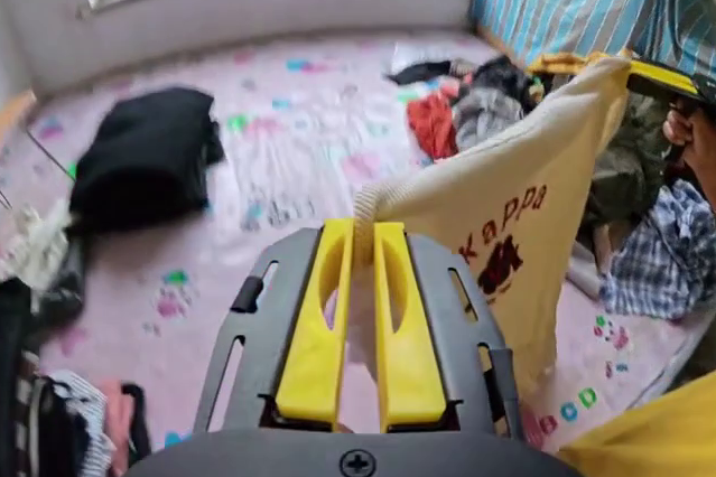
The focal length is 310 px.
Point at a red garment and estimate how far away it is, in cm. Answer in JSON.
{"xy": [431, 119], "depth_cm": 117.1}
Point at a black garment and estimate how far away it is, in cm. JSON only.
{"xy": [148, 160], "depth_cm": 84.8}
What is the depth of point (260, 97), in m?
1.481
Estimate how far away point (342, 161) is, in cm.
116.6
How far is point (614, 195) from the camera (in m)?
0.829
